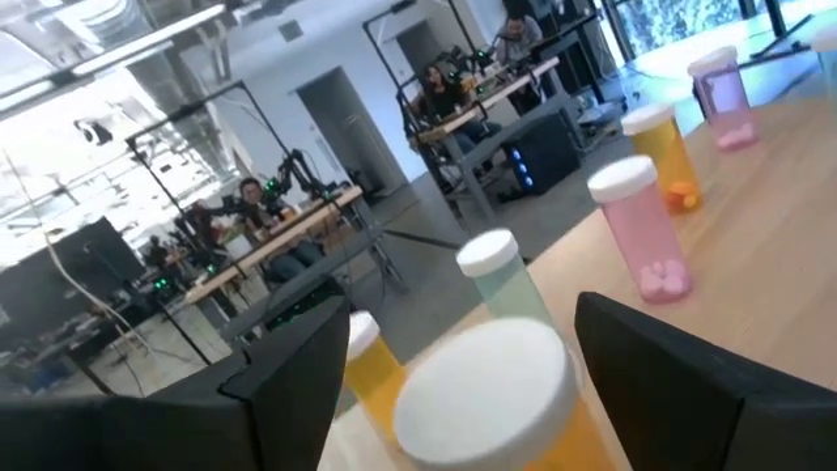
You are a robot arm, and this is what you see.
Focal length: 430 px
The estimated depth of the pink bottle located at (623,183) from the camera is 176mm.
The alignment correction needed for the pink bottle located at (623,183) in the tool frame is 73mm right and 17mm up.
